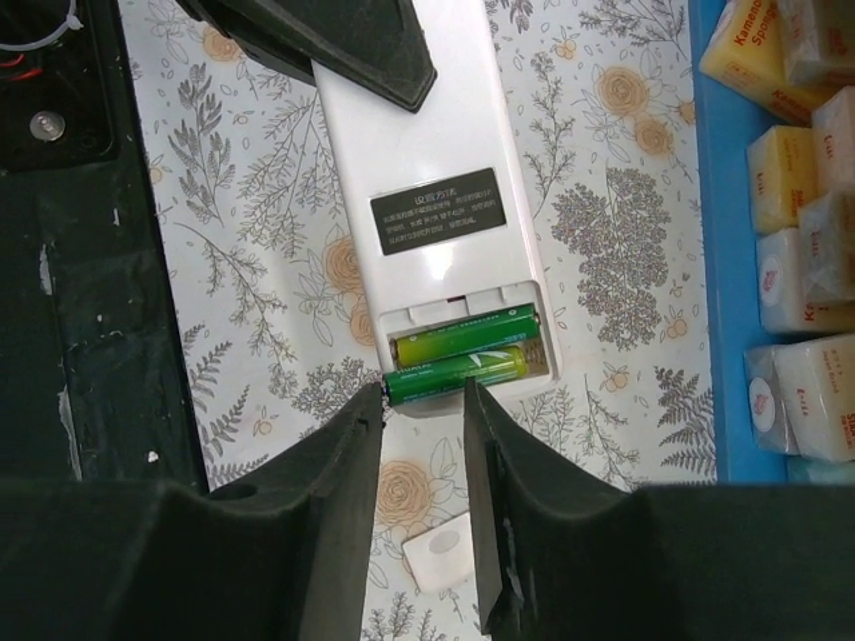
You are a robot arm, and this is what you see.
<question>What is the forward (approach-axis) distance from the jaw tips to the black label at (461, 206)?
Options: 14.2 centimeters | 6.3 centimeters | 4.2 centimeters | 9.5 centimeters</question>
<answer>4.2 centimeters</answer>
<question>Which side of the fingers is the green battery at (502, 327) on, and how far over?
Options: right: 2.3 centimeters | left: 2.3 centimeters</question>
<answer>right: 2.3 centimeters</answer>
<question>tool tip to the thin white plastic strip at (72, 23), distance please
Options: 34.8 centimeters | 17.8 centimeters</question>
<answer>34.8 centimeters</answer>
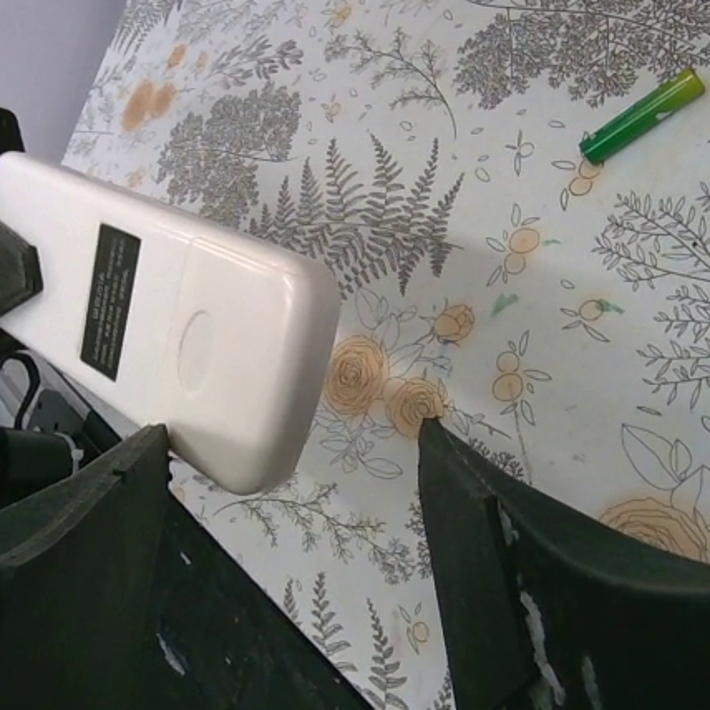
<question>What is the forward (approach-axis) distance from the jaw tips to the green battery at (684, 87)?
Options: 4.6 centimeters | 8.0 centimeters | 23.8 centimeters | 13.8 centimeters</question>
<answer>13.8 centimeters</answer>
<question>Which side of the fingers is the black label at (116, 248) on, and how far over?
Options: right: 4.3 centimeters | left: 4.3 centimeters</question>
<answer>left: 4.3 centimeters</answer>
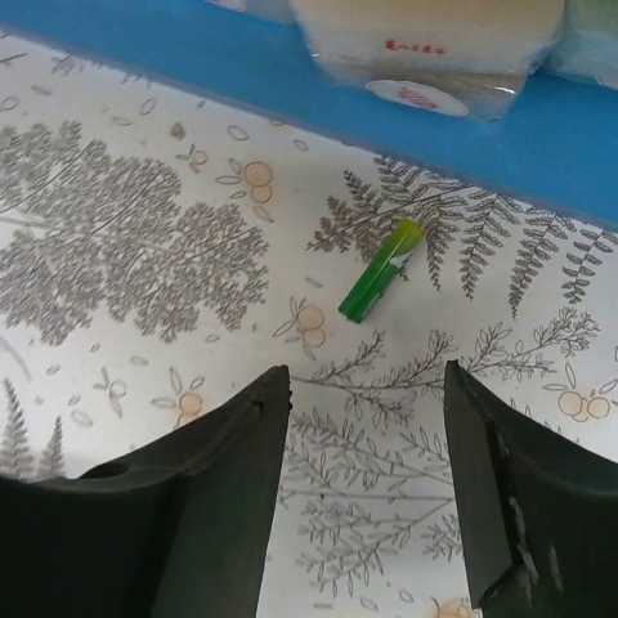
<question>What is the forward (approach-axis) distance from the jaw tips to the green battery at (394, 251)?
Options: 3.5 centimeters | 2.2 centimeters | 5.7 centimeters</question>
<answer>5.7 centimeters</answer>
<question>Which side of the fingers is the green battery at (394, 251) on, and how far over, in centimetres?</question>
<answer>right: 1.0 centimeters</answer>
